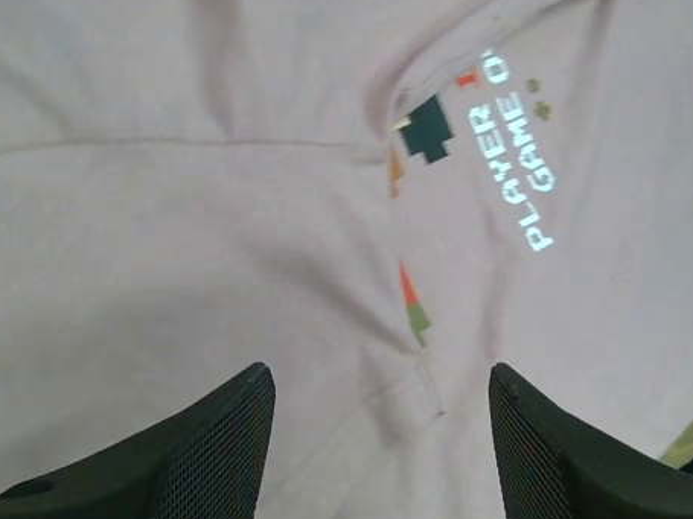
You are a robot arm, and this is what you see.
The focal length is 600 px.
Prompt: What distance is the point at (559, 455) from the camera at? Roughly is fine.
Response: About 0.08 m

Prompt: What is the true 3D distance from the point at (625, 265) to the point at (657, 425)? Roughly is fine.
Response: About 0.10 m

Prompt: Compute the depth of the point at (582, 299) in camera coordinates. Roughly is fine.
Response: About 0.32 m

